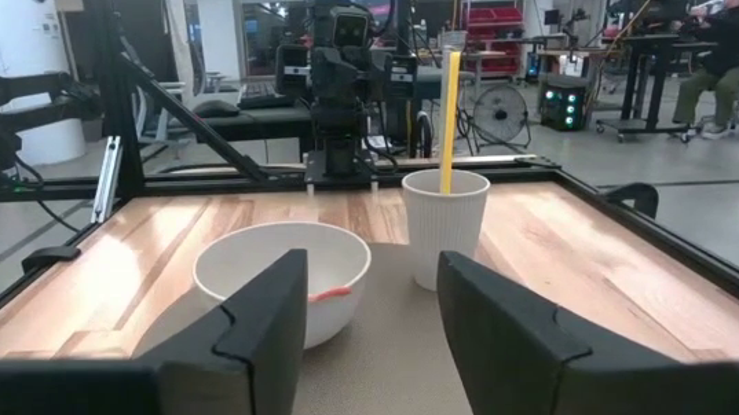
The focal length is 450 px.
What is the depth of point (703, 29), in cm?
363.0
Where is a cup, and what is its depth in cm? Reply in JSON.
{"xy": [445, 216], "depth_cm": 40.3}
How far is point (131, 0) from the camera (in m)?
3.791
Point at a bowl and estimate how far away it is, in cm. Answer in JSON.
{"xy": [237, 257], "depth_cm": 42.0}
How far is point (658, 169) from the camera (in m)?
3.385
